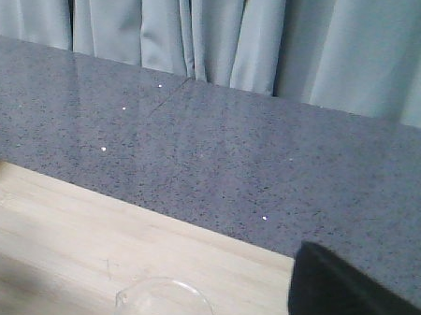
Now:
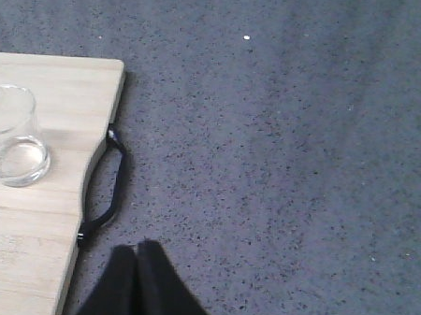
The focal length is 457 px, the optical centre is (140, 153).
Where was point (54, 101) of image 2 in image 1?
[210, 296]
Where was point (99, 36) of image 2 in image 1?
[263, 217]
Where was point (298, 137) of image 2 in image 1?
out of view
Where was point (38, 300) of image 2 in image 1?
out of view
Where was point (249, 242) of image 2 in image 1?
out of view
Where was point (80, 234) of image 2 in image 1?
out of view
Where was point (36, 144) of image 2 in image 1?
out of view
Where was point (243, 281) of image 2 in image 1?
out of view
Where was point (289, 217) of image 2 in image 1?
out of view
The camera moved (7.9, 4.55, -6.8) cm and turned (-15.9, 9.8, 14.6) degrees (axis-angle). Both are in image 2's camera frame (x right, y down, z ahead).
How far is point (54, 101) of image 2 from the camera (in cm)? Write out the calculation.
Same point in image 1: (210, 296)
Lens distortion: small
Without the rotation = (210, 296) rotated by (15.9, -9.8, -14.6) degrees = (147, 154)
Shift in x = 147 - 54 = 93 px
Pixels from centre = 147 - 140 = 7 px
Depth = (focal length * move right - pixels from centre * move ahead) / shift = (457 * 7.9 - 7 * (-6.8)) / 93 = (3610.3 - (-47.6)) / 93 = 3657.9 / 93 = 39.3 cm
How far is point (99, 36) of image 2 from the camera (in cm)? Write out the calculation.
Same point in image 1: (263, 217)
Lens distortion: small
Without the rotation = (263, 217) rotated by (15.9, -9.8, -14.6) degrees = (179, 68)
Shift in x = 179 - 99 = 80 px
Pixels from centre = 179 - 140 = 39 px
Depth = (focal length * move right - pixels from centre * move ahead) / shift = (457 * 7.9 - 39 * (-6.8)) / 80 = (3610.3 - (-265.2)) / 80 = 3875.5 / 80 = 48.4 cm
